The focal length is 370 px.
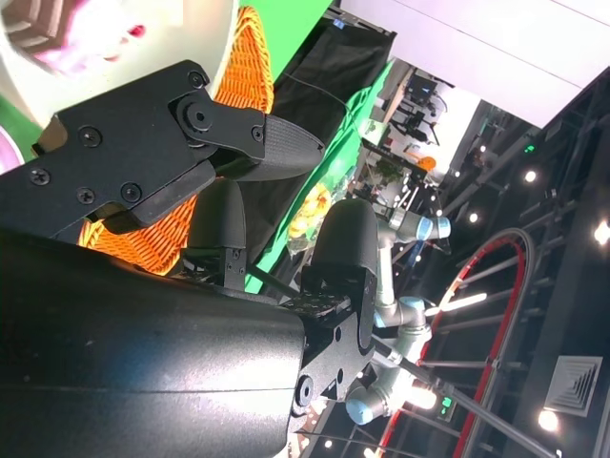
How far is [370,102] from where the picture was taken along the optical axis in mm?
1216

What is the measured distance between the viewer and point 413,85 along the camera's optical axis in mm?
3426

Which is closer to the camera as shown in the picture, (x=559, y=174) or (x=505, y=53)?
(x=505, y=53)

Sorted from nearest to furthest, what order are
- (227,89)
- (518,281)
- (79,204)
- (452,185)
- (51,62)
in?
(79,204) → (51,62) → (227,89) → (518,281) → (452,185)

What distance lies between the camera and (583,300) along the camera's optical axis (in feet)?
10.604

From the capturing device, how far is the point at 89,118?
6.4 centimetres

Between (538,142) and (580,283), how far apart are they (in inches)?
110.79

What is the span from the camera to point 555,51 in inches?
85.82

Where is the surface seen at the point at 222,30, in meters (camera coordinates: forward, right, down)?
(0.326, -0.077, -0.176)

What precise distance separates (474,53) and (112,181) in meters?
2.885

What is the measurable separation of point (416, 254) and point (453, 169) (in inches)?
62.64

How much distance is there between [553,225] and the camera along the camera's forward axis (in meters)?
4.286

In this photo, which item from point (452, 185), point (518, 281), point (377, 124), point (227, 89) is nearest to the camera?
point (227, 89)

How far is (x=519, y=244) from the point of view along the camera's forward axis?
4788mm

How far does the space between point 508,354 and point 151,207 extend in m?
4.429

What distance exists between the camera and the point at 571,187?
14.204ft

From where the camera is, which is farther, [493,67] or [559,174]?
[559,174]

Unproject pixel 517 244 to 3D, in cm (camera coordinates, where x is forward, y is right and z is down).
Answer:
(485.6, 274.5, 21.8)

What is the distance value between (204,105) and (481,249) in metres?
6.004

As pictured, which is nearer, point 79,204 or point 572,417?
point 79,204

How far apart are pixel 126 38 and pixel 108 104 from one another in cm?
30.0

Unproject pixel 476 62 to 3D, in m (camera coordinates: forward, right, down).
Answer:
(2.490, 1.132, -1.126)

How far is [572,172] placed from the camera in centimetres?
434.5
